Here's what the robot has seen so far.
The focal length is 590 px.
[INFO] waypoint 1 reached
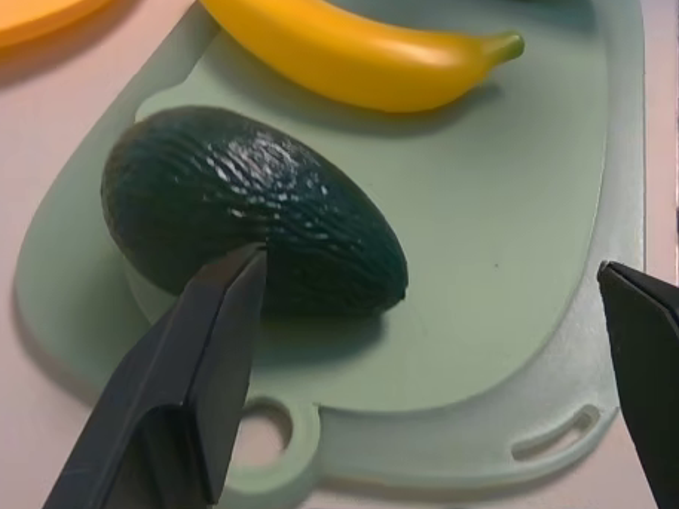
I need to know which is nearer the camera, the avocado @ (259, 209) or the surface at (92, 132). Looks like the avocado @ (259, 209).
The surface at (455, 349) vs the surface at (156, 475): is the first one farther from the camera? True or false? true
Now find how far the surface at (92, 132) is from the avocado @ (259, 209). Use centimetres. My estimate is 13.1cm.
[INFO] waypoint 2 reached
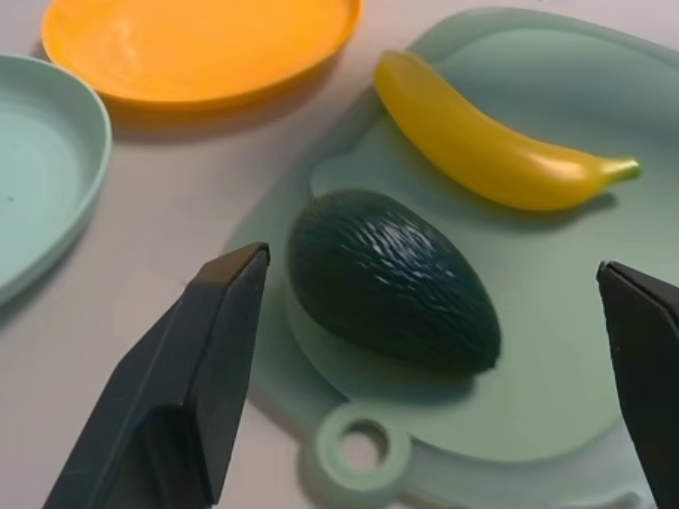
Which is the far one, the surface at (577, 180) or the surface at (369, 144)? The surface at (369, 144).
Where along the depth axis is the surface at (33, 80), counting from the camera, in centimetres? About 34.7cm from the camera.
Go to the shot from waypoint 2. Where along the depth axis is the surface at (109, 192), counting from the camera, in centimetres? 31.9cm from the camera.
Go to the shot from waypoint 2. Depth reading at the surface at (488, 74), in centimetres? That's 34.6cm.
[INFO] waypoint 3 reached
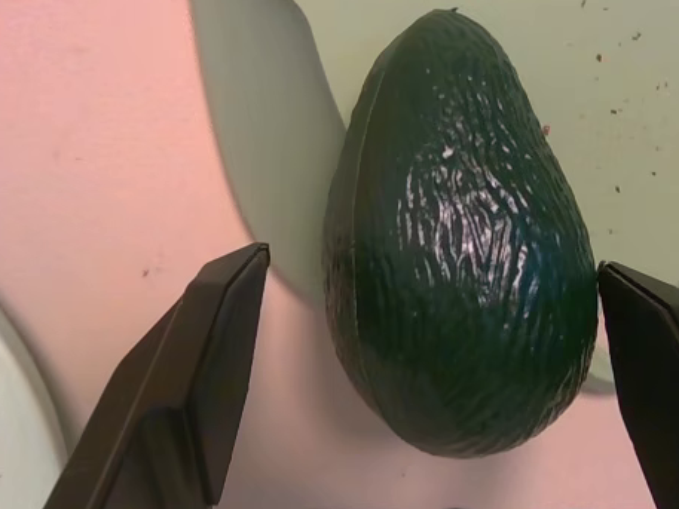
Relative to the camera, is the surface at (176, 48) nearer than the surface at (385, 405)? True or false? false
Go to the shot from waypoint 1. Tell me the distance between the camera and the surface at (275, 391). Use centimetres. I'd estimate 18.5cm.
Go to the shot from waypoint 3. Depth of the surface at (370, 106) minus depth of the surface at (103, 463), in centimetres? Something like 4.0cm.
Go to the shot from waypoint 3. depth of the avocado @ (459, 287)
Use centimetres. Its depth is about 10.2cm.
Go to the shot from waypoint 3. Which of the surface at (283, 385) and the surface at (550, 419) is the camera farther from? The surface at (283, 385) is deeper.
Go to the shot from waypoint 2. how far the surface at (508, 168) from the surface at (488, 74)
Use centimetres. 10.3cm
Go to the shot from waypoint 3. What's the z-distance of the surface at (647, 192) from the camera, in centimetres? The surface at (647, 192) sits about 15.5cm away.
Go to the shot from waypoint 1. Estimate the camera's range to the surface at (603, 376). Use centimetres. Approximately 18.1cm.
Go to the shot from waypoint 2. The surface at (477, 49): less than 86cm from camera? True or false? true
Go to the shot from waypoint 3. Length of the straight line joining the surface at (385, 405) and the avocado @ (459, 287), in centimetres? approx 2.9cm
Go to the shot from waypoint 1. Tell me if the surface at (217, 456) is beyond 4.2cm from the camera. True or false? true
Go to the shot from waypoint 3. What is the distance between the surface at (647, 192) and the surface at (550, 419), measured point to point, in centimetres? Roughly 7.8cm in a straight line.
